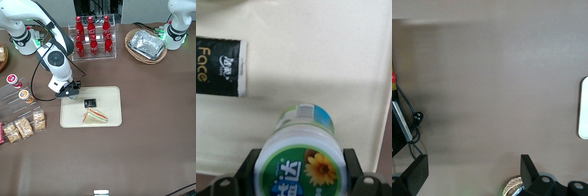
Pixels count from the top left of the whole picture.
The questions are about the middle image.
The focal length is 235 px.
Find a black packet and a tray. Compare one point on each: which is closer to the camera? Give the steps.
Black packet: pixel (205, 65), depth: about 21.2 cm
Tray: pixel (366, 22), depth: about 23.7 cm
Depths: 21.2 < 23.7
Closer: black packet
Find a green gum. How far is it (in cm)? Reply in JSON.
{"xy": [301, 176], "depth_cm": 13.1}
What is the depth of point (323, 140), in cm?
13.3
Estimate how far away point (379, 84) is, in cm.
24.6
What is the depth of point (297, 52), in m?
0.241
